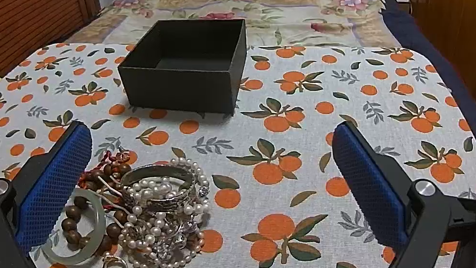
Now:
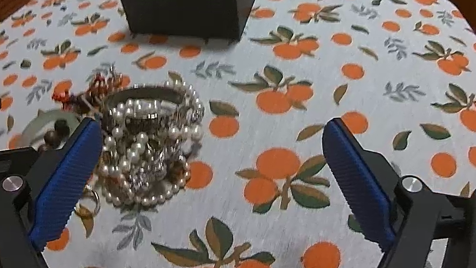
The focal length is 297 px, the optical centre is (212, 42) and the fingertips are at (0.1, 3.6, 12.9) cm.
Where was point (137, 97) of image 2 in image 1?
[149, 175]
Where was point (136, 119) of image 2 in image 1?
[156, 201]
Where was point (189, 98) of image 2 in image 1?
[194, 173]
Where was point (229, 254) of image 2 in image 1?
out of view
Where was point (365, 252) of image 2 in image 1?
out of view
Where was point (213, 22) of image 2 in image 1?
[209, 100]
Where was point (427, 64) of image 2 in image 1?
[401, 125]
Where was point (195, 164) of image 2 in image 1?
[207, 232]
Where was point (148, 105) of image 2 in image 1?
[161, 184]
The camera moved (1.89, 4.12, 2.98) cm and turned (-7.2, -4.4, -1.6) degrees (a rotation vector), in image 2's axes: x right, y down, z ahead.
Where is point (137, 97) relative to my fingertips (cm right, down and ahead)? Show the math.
Match in image 1: (149, 175)
Lens distortion: too large to triangulate
Depth ≈ 21.9 cm
Right of the camera ≈ -5.7 cm
Down from the camera ≈ 4.2 cm
From the fingertips = (right, down, depth) - fingertips = (-5.7, 4.2, 21.9) - (0.1, 3.6, 12.9) = (-5.8, 0.6, 9.0) cm
Would the fingertips close on that exact spot? no
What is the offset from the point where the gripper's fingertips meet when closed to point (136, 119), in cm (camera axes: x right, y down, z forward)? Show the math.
Match in image 1: (156, 201)
Lens distortion: too large to triangulate
Depth ≈ 17.6 cm
Right of the camera ≈ -4.7 cm
Down from the camera ≈ 4.8 cm
From the fingertips = (right, down, depth) - fingertips = (-4.7, 4.8, 17.6) - (0.1, 3.6, 12.9) = (-4.8, 1.2, 4.7) cm
Would the fingertips close on that exact spot? no
